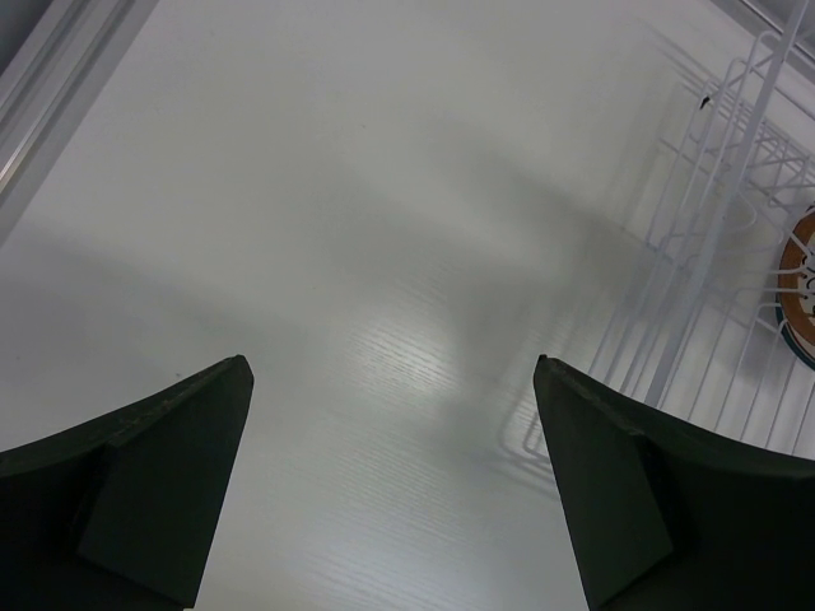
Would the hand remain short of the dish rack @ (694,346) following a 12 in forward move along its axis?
no

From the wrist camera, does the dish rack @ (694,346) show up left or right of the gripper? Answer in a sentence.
In this image, the dish rack @ (694,346) sits on the gripper's right.

